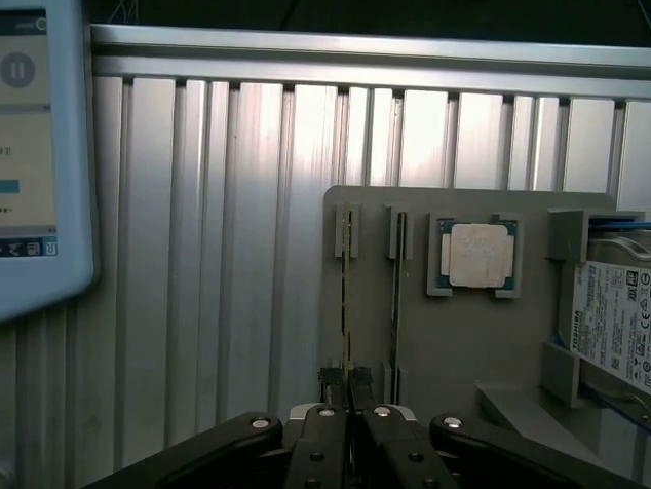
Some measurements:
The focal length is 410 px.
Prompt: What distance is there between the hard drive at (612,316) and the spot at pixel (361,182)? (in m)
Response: About 0.175 m

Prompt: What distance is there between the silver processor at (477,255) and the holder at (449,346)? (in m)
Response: About 0.069 m

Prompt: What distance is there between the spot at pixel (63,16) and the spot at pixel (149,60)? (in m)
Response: About 0.055 m

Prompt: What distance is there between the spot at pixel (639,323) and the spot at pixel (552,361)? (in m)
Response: About 0.080 m

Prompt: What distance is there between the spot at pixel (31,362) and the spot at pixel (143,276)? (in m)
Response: About 0.112 m

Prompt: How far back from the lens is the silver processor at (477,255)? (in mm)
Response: About 275 mm

